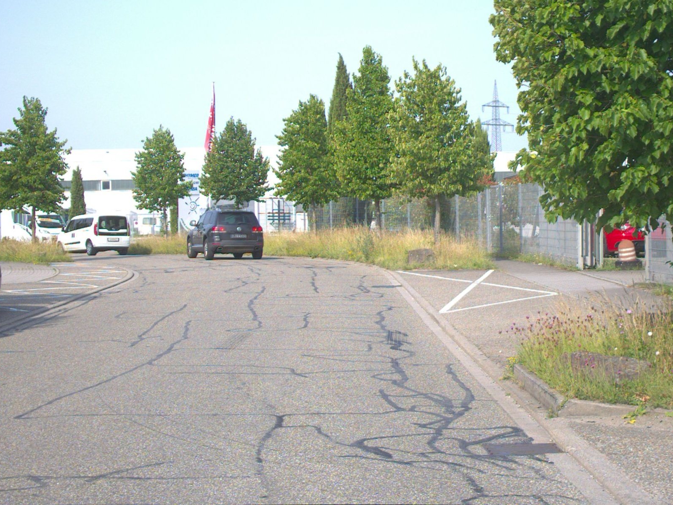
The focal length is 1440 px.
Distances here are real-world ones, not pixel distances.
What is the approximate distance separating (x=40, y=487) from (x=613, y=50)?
577 cm

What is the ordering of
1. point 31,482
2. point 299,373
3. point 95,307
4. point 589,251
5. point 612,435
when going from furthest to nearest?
point 589,251
point 95,307
point 299,373
point 612,435
point 31,482

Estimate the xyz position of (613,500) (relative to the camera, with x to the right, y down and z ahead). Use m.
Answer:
(1.56, 1.38, 8.08)

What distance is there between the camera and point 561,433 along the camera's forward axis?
1037cm

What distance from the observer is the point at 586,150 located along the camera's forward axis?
11.4 m

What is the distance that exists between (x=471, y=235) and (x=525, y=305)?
17.7 metres

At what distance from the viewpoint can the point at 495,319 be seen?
68.3 ft

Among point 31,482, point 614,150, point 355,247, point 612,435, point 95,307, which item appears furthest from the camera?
point 355,247

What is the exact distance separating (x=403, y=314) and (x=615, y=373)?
12.0 m

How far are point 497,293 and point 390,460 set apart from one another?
16924mm

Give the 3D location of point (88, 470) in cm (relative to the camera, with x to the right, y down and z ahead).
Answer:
(-154, 135, 901)

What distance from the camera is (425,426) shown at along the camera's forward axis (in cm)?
1096

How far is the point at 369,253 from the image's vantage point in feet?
144

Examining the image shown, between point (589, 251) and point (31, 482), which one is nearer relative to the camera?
point (31, 482)

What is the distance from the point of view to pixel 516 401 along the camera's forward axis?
40.9ft

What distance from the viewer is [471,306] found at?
76.9 ft

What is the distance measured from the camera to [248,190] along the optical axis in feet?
197

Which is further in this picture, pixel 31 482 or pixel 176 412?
pixel 176 412

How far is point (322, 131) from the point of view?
173ft

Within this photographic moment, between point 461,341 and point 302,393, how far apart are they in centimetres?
556

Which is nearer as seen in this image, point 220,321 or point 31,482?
point 31,482

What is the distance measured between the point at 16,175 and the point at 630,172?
42111 millimetres

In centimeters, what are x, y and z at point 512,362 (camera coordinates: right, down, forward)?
(185, 115, 1519)
